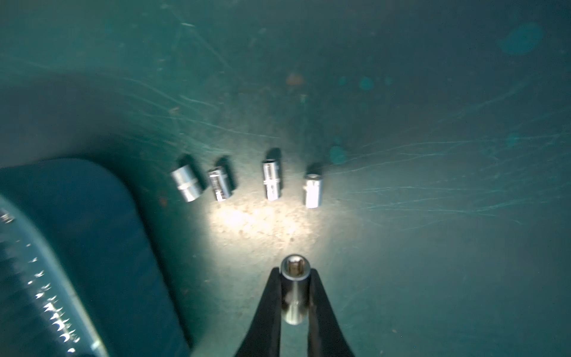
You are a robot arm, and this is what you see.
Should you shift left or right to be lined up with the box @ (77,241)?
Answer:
left
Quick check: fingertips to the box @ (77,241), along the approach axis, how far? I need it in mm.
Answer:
17 mm
